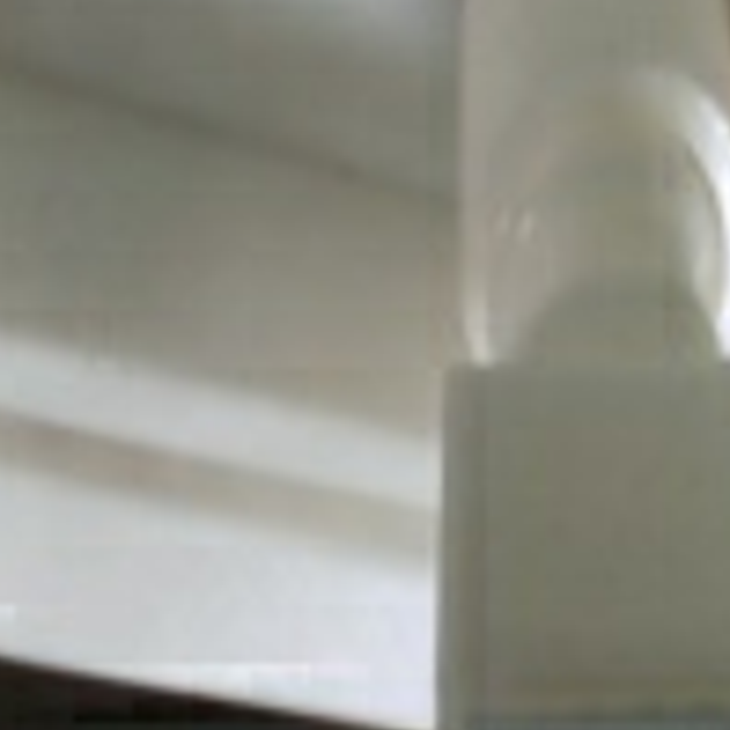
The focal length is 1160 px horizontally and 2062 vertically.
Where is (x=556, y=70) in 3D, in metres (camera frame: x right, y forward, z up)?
(0.016, 0.097, 0.014)

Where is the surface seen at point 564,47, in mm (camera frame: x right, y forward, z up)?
(17, 100, 15)

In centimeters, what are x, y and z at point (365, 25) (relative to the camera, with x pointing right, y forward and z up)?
(0.0, 14.4, 2.3)

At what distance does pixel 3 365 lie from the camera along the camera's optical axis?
0.444 ft

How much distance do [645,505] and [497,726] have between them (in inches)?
0.55

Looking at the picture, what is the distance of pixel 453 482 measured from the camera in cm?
8.5

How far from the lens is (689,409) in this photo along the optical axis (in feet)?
0.272

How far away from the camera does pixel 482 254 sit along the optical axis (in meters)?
0.098

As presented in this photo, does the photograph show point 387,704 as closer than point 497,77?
No

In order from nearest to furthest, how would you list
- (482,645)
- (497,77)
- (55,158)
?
(482,645), (497,77), (55,158)

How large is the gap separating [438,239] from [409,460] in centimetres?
2.0

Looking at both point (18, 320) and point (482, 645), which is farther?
point (18, 320)

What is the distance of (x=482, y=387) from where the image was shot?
8.6cm

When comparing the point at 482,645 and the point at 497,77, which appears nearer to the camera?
the point at 482,645

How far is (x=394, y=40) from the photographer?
14.4 cm

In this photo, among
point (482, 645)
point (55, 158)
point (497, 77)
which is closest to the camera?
point (482, 645)

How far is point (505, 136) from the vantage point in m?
0.100

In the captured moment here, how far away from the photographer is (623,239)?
0.295 ft

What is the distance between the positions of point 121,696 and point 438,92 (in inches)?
3.67

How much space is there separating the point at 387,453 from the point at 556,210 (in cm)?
4.9

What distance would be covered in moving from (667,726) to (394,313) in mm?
70

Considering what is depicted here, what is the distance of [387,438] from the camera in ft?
0.448

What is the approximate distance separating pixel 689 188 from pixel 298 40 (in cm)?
6.5
